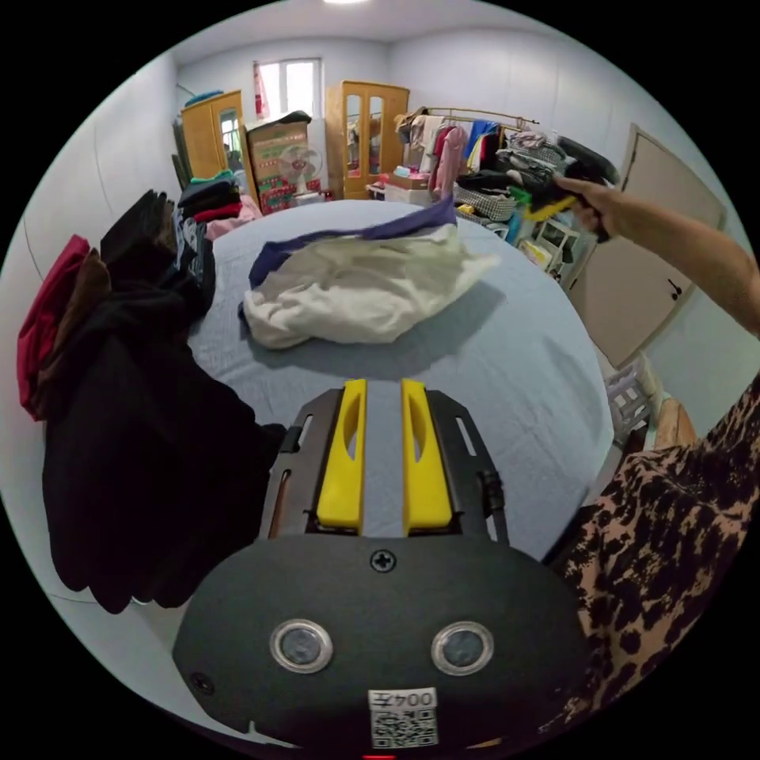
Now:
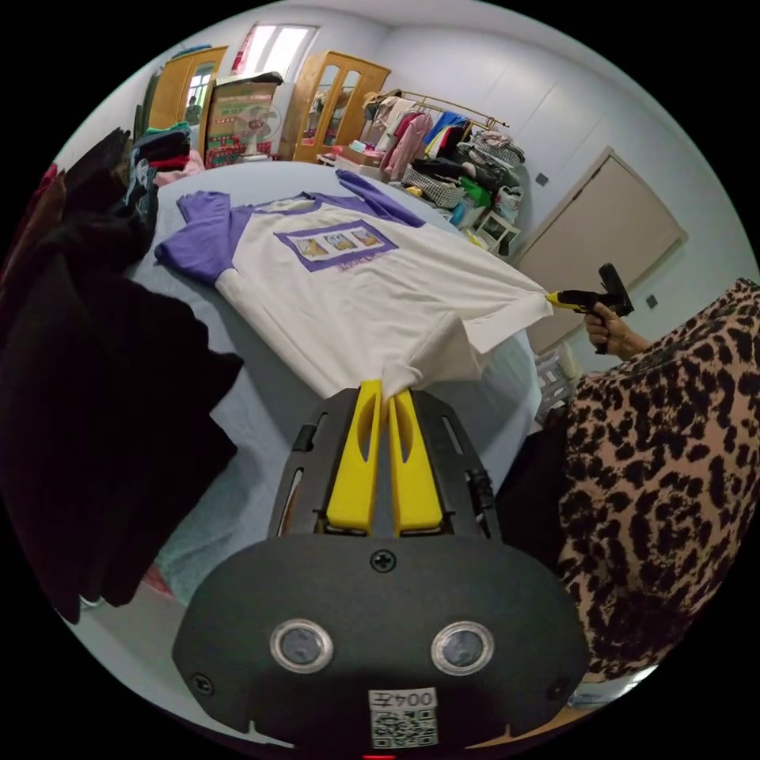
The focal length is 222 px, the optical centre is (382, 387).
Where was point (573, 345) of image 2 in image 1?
[650, 356]
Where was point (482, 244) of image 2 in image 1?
[544, 253]
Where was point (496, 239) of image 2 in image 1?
[558, 246]
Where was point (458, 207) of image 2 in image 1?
[513, 219]
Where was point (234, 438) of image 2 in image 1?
hidden
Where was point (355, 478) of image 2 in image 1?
moved
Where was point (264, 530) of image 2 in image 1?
hidden
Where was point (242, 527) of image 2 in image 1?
hidden
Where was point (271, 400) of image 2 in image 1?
hidden
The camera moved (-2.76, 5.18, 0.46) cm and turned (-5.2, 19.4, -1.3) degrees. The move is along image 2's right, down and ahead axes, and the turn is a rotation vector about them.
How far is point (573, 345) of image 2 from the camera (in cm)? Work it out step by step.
Same point in image 1: (650, 356)
Lens distortion: too large to triangulate
Depth ≈ 174.6 cm
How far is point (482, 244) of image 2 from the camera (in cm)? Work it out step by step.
Same point in image 1: (544, 253)
Lens distortion: too large to triangulate
Depth ≈ 159.7 cm
